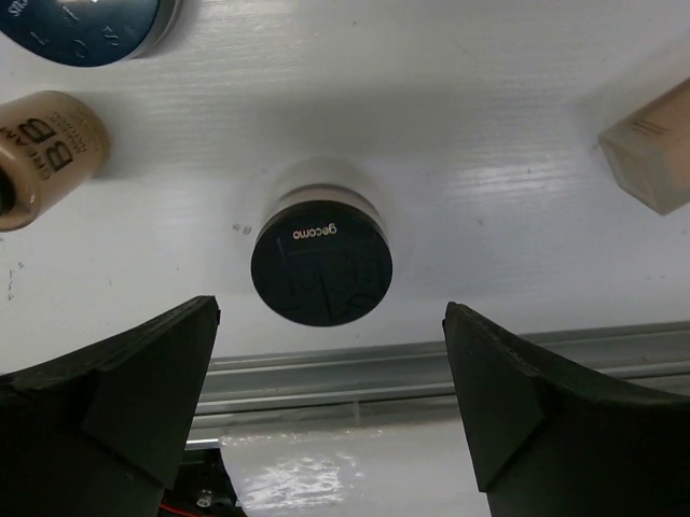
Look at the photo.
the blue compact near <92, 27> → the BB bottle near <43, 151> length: 4.4 cm
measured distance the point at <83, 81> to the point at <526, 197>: 19.5 cm
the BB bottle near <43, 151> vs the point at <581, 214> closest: the BB bottle near <43, 151>
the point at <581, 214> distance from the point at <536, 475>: 15.9 cm
